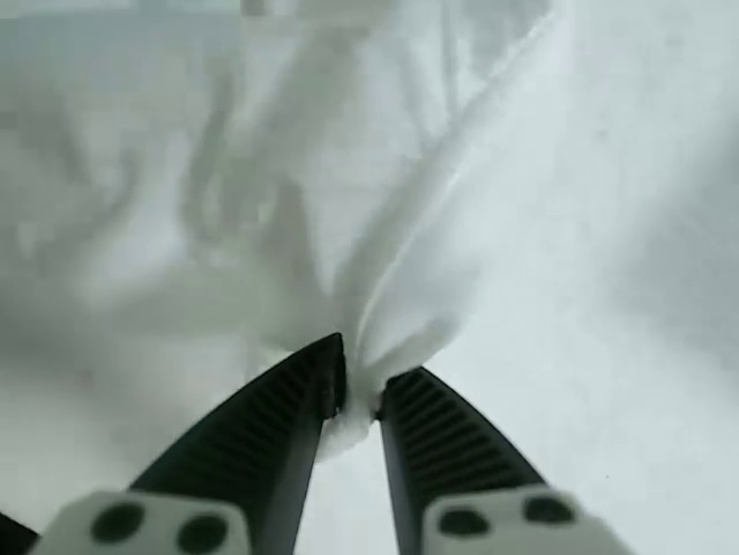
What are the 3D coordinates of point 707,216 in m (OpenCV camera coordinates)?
(0.117, -0.018, 0.180)

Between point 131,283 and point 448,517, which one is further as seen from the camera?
point 131,283

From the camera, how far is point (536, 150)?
0.17 metres

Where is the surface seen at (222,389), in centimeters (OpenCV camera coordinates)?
(-5.4, 4.5, 20.2)

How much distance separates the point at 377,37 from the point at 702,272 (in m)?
0.14

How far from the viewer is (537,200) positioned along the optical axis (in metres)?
0.18

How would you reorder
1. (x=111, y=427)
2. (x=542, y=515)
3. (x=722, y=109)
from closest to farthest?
(x=542, y=515) → (x=722, y=109) → (x=111, y=427)

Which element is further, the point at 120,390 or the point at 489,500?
the point at 120,390

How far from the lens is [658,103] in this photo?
0.550 ft

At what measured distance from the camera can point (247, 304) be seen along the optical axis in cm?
18.7

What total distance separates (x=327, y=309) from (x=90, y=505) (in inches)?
4.26

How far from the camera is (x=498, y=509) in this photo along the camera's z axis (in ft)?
0.25

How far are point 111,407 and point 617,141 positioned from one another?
0.21 m

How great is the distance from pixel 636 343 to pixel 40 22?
0.23 metres

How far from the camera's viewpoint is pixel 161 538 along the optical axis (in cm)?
6.9

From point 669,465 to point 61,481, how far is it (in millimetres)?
247

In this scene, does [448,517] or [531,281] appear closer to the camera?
[448,517]

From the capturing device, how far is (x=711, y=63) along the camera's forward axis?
16.4cm

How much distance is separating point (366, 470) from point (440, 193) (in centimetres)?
11.6

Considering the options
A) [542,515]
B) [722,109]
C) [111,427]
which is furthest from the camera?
[111,427]

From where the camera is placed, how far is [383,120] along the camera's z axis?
0.557 feet

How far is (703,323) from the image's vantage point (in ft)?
0.63

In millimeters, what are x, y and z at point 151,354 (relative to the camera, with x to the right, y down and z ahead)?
(-79, 31, 197)
